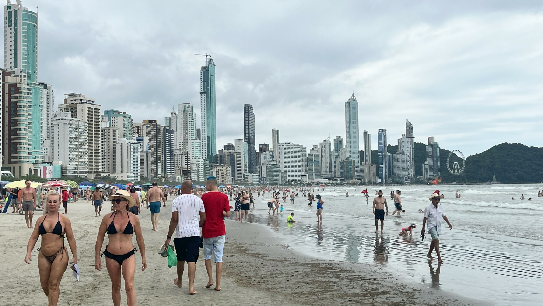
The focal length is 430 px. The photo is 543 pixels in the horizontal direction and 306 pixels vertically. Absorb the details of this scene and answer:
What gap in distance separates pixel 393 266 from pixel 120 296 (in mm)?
6262

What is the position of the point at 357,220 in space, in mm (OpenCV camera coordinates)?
(4594, 3597, 22859)

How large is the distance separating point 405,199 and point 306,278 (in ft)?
181

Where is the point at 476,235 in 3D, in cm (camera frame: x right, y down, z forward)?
(762, 305, 1591)

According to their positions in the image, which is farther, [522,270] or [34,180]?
[34,180]

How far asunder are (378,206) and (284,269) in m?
7.63

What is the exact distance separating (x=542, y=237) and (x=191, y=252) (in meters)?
14.1

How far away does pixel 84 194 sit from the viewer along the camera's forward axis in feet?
183

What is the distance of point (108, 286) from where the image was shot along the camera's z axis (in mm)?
6590

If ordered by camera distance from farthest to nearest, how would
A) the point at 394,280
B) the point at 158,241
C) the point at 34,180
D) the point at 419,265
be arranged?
the point at 34,180
the point at 158,241
the point at 419,265
the point at 394,280

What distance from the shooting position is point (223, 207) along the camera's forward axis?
643 cm

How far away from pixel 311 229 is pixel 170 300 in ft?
39.8

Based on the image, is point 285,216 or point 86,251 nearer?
point 86,251

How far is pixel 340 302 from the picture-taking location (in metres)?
6.06

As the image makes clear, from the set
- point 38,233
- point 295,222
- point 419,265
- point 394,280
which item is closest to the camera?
point 38,233

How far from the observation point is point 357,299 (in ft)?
20.7

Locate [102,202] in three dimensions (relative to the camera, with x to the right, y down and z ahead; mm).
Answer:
(-19589, 5782, 49750)

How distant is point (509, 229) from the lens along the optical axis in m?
18.2

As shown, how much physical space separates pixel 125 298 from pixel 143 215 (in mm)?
20422

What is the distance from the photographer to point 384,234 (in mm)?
15602

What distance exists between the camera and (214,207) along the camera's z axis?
6383 mm

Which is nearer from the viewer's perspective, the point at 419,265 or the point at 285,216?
the point at 419,265

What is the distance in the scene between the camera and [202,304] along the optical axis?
5.66m
